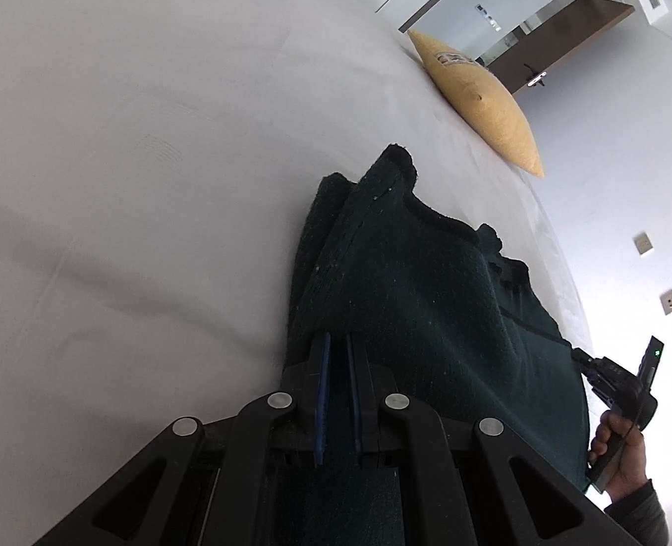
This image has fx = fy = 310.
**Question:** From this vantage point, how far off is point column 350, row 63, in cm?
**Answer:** It's about 38.5 cm away.

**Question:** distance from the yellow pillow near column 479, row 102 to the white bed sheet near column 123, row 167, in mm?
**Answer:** Roughly 705 mm in a straight line.

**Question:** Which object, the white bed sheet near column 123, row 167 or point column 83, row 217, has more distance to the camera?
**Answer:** The white bed sheet near column 123, row 167, I'd say.

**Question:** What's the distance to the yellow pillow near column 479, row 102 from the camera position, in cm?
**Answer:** Estimated at 56.6 cm.

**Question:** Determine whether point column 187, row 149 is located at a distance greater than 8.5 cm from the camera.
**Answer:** Yes

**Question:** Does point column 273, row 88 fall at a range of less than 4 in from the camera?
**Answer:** No

